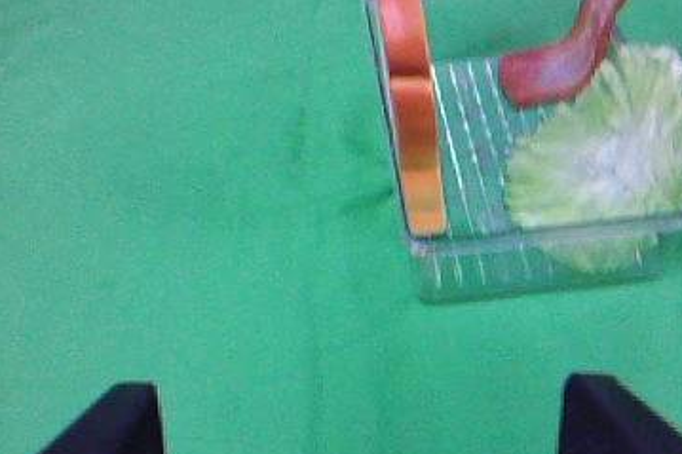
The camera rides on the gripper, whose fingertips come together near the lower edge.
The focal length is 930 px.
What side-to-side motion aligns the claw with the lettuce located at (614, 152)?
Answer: 13.6 centimeters right
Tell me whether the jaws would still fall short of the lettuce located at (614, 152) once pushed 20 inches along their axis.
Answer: No
